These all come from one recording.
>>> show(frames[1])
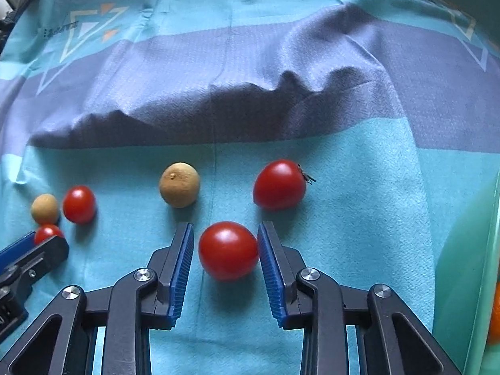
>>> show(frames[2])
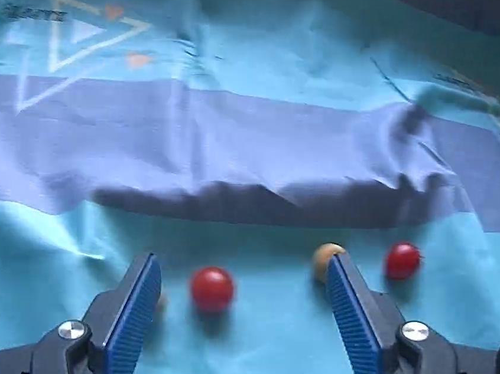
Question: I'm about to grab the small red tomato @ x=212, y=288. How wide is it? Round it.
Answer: 1 inch

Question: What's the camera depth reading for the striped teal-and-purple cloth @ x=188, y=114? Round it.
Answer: 12 inches

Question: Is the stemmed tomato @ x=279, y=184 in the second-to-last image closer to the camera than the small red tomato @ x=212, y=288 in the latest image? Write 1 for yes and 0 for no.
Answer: 1

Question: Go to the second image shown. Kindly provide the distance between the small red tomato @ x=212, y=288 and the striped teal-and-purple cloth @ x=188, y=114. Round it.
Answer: 6 inches

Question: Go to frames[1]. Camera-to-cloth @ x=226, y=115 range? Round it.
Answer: 6 inches

